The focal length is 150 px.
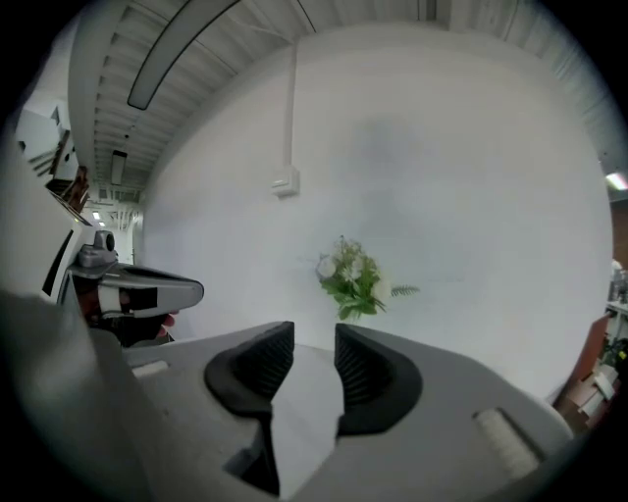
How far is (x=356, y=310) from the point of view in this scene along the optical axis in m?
0.278

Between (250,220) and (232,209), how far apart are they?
14.3 cm

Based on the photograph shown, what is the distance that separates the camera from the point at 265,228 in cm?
53.7

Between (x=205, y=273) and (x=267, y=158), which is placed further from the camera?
(x=205, y=273)

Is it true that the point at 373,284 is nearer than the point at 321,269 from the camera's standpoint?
Yes

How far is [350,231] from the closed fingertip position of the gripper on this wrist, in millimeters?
350

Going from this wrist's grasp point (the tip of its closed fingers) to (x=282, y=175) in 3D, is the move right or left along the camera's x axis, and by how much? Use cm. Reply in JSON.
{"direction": "left", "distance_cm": 10.5}

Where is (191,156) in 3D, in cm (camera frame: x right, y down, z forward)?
(-95.5, -72.8, 81.9)

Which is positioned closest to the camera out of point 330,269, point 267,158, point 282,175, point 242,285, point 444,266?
point 330,269

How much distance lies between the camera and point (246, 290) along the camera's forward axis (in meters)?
0.585

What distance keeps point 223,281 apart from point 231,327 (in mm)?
245

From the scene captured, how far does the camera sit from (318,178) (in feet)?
1.487

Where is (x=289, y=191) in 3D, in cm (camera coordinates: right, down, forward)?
(-8.7, -19.8, 47.0)

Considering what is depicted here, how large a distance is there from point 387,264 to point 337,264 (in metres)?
0.191

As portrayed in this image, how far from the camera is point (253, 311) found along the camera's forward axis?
0.575 m

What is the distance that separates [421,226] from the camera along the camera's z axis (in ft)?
1.142

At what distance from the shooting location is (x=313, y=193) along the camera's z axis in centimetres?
46.1

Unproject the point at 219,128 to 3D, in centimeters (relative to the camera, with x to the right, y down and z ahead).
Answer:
(-61.8, -78.0, 68.1)

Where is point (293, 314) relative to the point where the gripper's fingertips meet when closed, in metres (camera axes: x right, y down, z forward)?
(-0.073, 0.174, 0.394)

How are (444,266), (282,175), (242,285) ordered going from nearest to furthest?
(444,266)
(282,175)
(242,285)

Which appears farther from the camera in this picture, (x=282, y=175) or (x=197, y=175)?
(x=197, y=175)

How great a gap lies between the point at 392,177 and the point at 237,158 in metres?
0.683

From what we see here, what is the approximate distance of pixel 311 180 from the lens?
46.2 cm

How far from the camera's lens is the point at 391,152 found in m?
0.365

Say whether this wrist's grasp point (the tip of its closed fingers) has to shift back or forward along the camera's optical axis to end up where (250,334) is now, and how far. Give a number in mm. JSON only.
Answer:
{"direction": "back", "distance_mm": 26}

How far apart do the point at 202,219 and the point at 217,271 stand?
0.326m

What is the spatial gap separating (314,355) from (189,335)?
3.911ft
